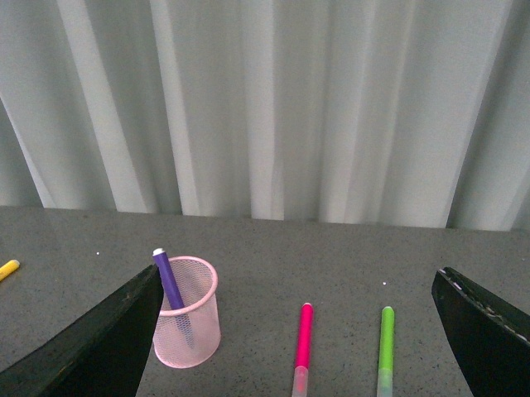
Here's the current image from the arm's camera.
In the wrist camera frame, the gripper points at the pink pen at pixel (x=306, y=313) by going down.
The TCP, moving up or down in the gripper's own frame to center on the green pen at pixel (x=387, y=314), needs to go 27.1 cm down.
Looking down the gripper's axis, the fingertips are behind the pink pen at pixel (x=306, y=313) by 22.7 cm.
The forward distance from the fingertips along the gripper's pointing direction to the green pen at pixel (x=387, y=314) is 22.1 cm.
